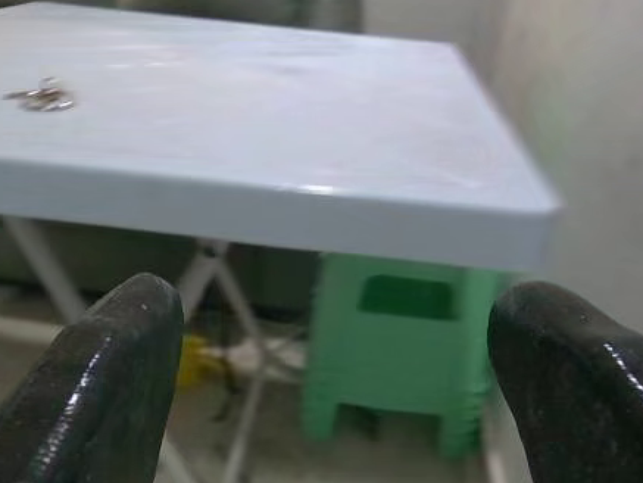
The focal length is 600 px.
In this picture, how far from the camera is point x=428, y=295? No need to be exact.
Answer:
0.99 m.
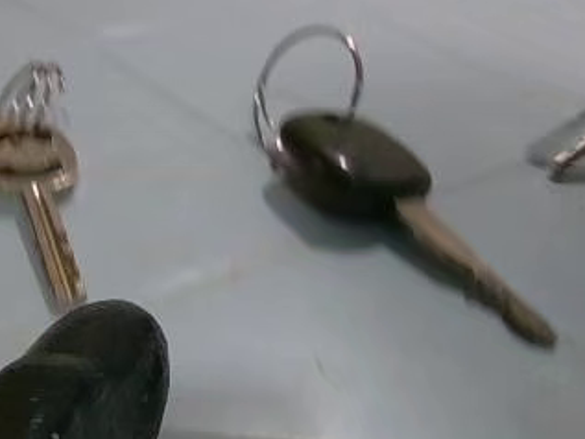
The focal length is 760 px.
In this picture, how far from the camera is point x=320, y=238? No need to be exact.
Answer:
0.17 m.
